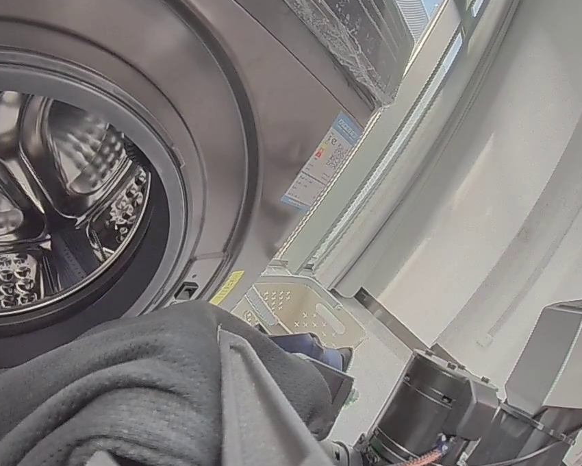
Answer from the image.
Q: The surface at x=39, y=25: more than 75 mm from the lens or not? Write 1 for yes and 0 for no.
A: 1
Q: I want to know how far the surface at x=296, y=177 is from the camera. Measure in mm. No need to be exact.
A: I'd say 373 mm.
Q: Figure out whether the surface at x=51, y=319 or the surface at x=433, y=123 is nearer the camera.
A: The surface at x=51, y=319, it seems.
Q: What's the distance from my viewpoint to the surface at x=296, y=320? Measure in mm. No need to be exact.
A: That's 1137 mm.
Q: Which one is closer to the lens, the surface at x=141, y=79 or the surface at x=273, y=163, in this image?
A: The surface at x=141, y=79 is closer to the camera.
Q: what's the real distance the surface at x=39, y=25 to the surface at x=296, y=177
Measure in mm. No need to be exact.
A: It comes to 279 mm.
